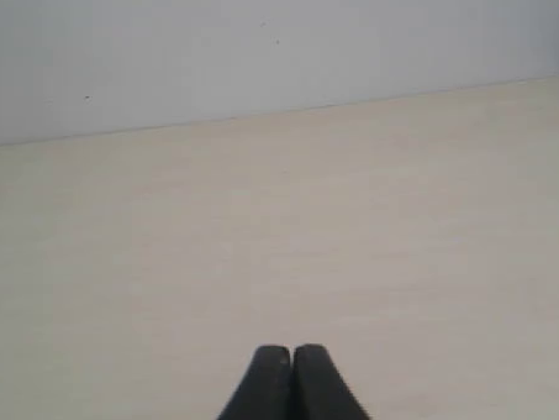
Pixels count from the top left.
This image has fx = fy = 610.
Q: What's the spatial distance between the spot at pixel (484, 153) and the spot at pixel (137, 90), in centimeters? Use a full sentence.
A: Measured in 3D, the distance from the spot at pixel (484, 153) to the spot at pixel (137, 90) is 37.6 cm.
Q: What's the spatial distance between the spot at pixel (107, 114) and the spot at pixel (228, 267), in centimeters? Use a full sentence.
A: Measured in 3D, the distance from the spot at pixel (107, 114) to the spot at pixel (228, 267) is 32.2 cm.
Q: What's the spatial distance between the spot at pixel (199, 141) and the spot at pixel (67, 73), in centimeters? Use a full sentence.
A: Measured in 3D, the distance from the spot at pixel (199, 141) to the spot at pixel (67, 73) is 15.9 cm.
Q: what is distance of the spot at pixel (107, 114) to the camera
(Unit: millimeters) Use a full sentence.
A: The spot at pixel (107, 114) is at a depth of 696 mm.
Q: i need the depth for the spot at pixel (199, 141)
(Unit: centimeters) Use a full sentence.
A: In camera coordinates, the spot at pixel (199, 141) has a depth of 66.4 cm.
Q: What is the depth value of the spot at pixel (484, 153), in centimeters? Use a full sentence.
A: From the lens, the spot at pixel (484, 153) is about 57.8 cm away.
